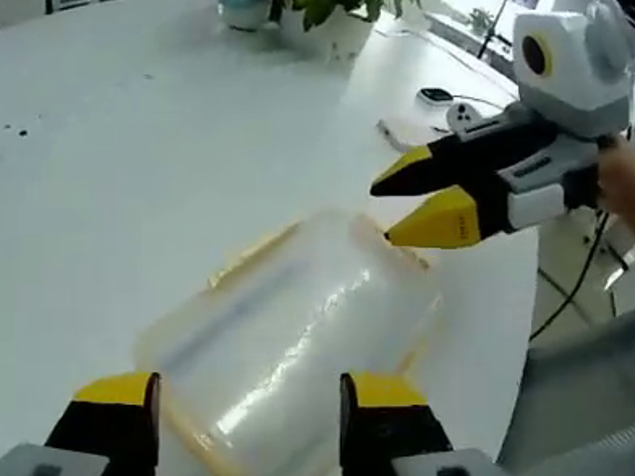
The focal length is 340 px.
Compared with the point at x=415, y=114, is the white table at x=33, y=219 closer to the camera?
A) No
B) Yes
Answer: B
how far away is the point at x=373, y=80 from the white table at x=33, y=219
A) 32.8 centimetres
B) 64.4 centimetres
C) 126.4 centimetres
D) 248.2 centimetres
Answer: B
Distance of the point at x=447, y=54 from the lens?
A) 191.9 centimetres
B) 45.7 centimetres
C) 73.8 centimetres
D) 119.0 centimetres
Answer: D
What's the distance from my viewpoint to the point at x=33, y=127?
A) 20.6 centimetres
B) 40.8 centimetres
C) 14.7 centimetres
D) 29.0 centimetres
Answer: D
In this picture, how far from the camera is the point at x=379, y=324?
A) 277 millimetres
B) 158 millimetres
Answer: A
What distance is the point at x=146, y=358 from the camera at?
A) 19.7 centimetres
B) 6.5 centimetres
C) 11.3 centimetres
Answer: A
